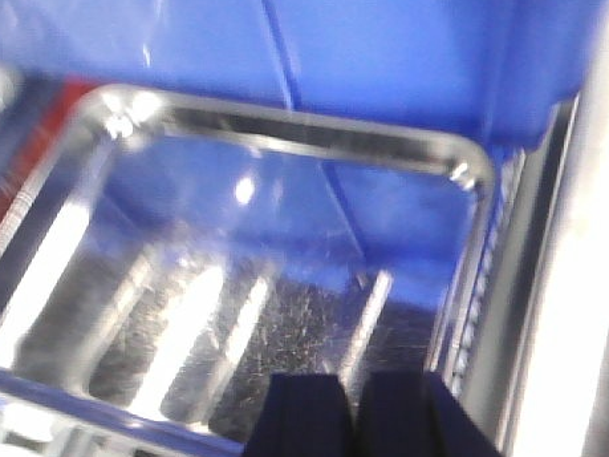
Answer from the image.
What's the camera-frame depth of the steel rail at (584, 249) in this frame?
Around 10.6 inches.

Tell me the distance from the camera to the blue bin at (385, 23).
Around 10.7 inches.

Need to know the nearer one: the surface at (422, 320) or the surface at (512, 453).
The surface at (512, 453).

